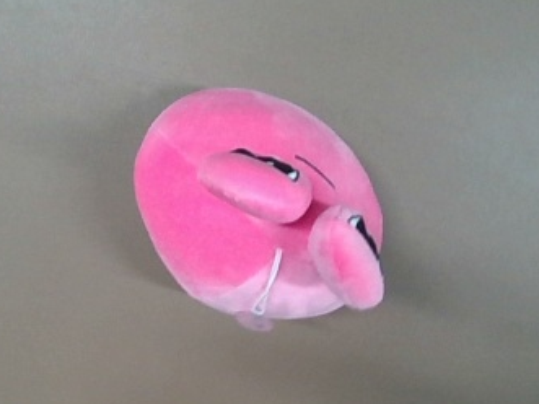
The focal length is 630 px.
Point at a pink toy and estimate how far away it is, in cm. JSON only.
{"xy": [261, 212], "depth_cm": 32.7}
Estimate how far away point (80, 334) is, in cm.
54.0
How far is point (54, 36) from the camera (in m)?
0.484
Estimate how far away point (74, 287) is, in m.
0.531
